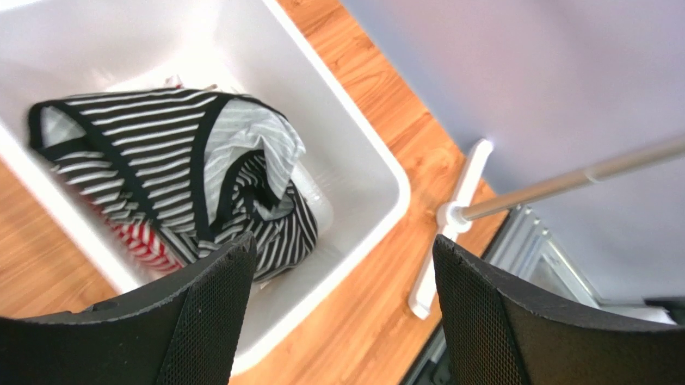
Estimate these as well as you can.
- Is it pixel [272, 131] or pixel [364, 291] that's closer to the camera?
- Pixel [272, 131].
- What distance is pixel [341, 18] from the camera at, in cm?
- 64.6 centimetres.
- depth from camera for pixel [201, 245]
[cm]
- 32.8 centimetres.
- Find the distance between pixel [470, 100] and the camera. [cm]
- 65.3 centimetres.
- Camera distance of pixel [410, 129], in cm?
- 64.7 centimetres.
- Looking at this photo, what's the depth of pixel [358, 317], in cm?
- 50.8 centimetres.
